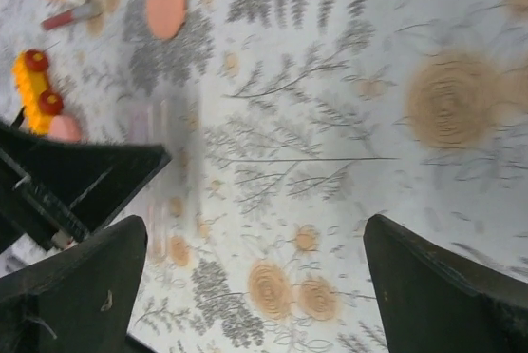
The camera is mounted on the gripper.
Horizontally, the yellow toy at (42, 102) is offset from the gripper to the left.
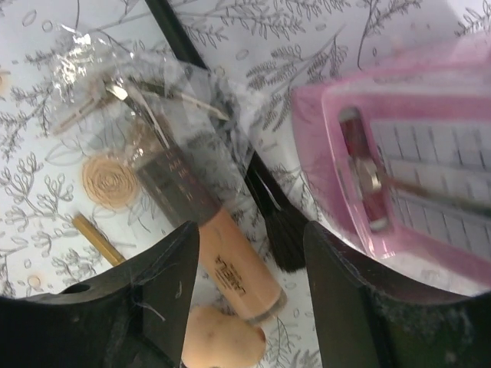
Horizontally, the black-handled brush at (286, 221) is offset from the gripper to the right.
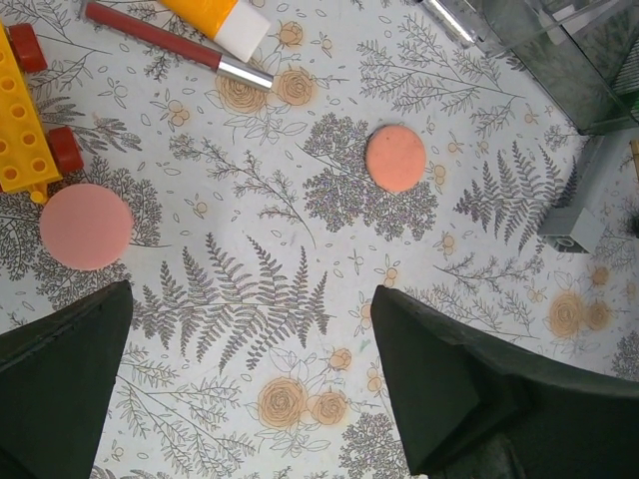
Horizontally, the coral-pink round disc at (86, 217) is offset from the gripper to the left.
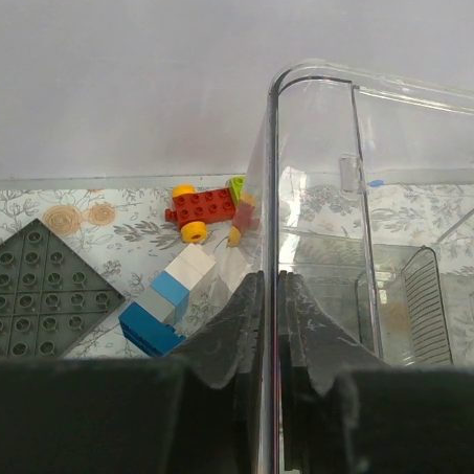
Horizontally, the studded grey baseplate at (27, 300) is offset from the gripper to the left.
